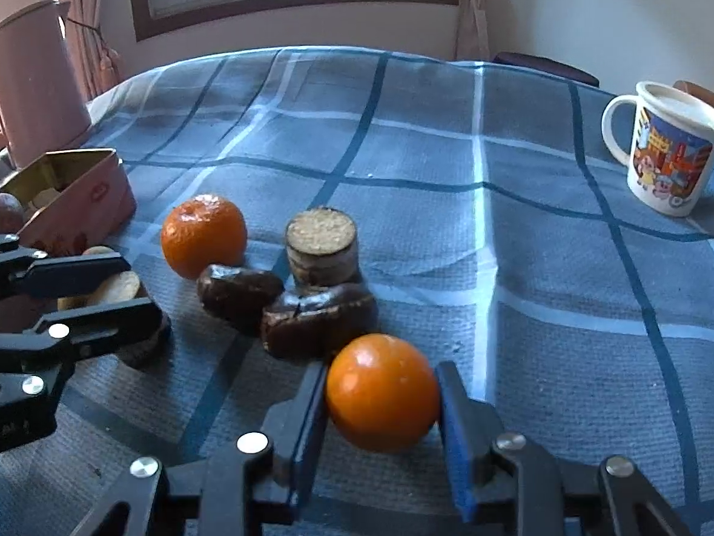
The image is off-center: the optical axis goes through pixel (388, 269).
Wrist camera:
Give the 3D coordinates of the printed mug relative to the camera origin, in centimeters, with the axis convention x right, y down, z forward.
(23.0, -10.7, 19.7)
